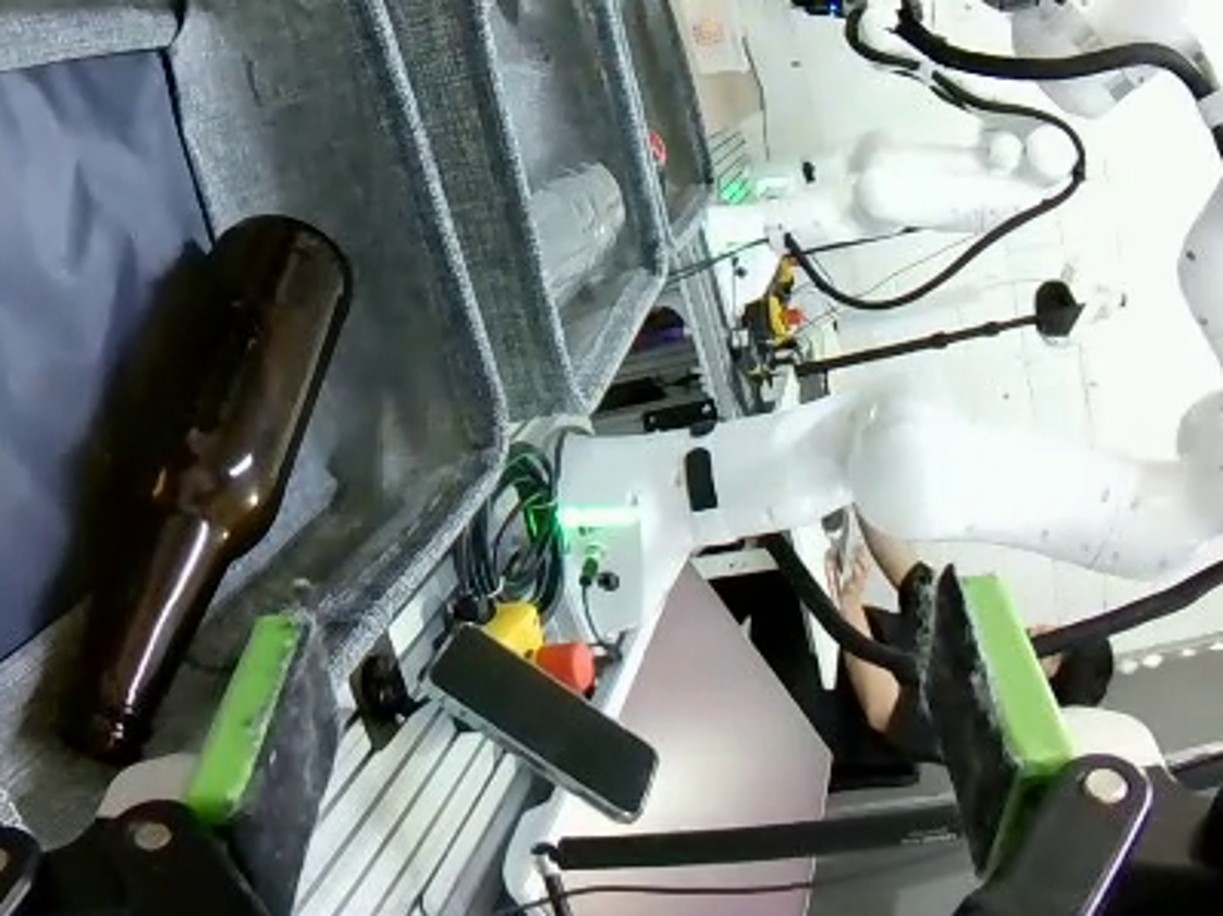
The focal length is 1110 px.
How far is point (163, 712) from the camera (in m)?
0.303
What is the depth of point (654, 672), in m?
1.080
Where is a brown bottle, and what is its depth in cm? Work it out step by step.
Location: (179, 519)
Endpoints: (146, 466), (268, 522)
Size in pixels = sqrt((268 - 146)**2 + (522 - 466)**2) = 134 px
True size ~ 4.2 cm
Distance from the camera = focal length * true size / size in pixels = 1110 * 4.2 / 134 = 34.8 cm
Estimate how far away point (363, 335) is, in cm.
45.1
